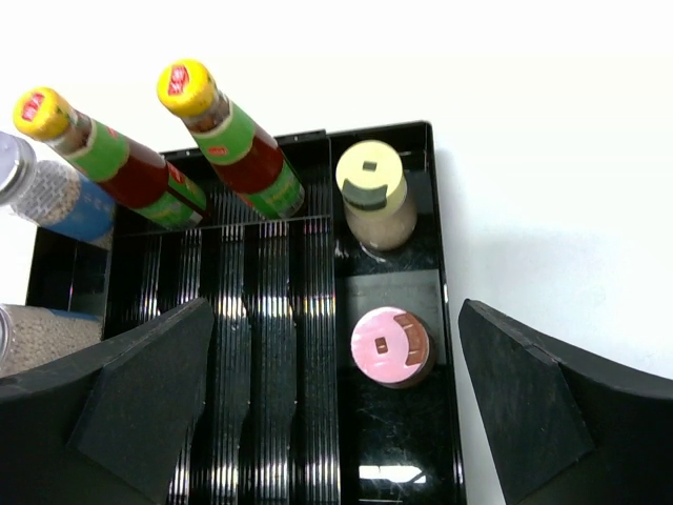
Between the pink-capped bottle @ x=389, y=347 and the point at x=219, y=280, how much farther out is the latter? roughly 14.4 cm
depth from camera for the yellow-capped bottle @ x=373, y=200 roughly 28.2 cm
Check which of the point at x=20, y=348 and the point at x=382, y=54 is farther from the camera. the point at x=382, y=54
What's the distance from my viewpoint to the point at x=497, y=124? roughly 39.0 cm
Along the viewing direction, how far away is the point at x=592, y=300? roughly 33.7 cm
Tell me the distance from the camera to the point at x=373, y=258. roughly 38.0 cm
